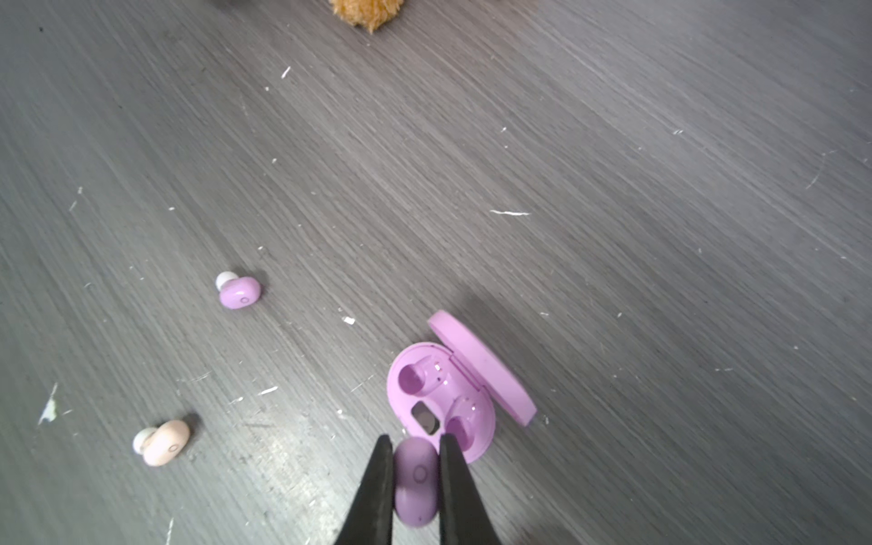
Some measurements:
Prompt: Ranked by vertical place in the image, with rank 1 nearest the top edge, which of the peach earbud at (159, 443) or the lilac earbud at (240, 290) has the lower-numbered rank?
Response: the lilac earbud

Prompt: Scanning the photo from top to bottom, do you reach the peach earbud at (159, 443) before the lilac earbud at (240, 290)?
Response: no

